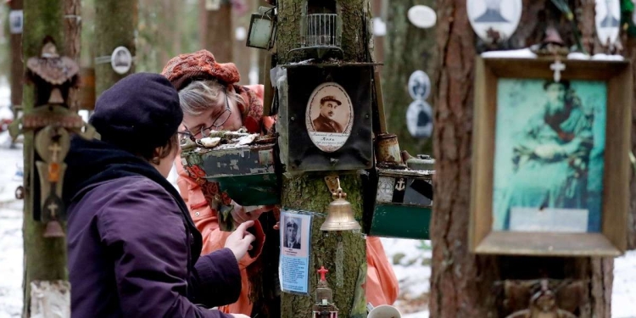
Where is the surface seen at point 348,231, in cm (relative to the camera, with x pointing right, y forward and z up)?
(12, 703, -29)

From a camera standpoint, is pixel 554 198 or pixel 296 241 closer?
pixel 554 198

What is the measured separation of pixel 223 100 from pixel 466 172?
373 cm

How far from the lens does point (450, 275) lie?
4.67 meters

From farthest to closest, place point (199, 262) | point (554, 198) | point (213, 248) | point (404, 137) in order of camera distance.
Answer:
point (404, 137)
point (213, 248)
point (199, 262)
point (554, 198)

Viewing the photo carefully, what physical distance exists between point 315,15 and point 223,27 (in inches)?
758

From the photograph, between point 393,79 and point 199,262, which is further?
point 393,79

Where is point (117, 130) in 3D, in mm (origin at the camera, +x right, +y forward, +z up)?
(-663, 5849, 95)

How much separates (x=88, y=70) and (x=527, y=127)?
1141cm

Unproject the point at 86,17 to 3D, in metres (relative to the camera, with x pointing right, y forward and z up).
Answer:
(-5.74, 43.98, 3.52)

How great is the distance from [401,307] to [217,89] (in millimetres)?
6763

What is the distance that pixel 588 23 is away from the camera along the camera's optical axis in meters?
4.55

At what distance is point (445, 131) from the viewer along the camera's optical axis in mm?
4634

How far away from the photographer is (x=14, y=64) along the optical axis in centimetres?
2532

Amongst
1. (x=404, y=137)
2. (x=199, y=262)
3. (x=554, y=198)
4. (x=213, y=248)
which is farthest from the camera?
(x=404, y=137)

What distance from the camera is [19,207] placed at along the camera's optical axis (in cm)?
2116

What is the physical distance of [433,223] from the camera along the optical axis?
4.77 meters

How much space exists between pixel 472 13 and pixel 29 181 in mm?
1306

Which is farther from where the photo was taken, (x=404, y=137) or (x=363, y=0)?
(x=404, y=137)

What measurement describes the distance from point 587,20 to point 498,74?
377mm

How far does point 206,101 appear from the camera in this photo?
8.05m

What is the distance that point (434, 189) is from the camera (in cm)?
479

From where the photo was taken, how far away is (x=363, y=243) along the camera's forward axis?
7228 millimetres
